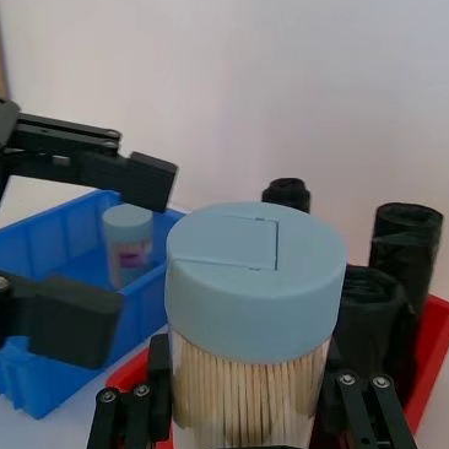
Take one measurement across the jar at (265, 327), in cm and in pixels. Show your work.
Actual size ≈ 4.0 cm
Opposite edges: (171, 332), (334, 324)
Apparent size = √((334 - 171)² + (332 - 324)²) = 163 px
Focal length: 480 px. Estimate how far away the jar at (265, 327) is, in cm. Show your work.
Distance = focal length × actual size / apparent size = 480 × 4.0 / 163 = 11.8 cm
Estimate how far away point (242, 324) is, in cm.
10.5
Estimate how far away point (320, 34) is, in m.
0.486
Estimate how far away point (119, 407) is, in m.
0.136
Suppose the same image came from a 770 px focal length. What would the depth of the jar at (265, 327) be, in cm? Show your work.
Distance = focal length × actual size / apparent size = 770 × 4.0 / 163 = 18.9 cm
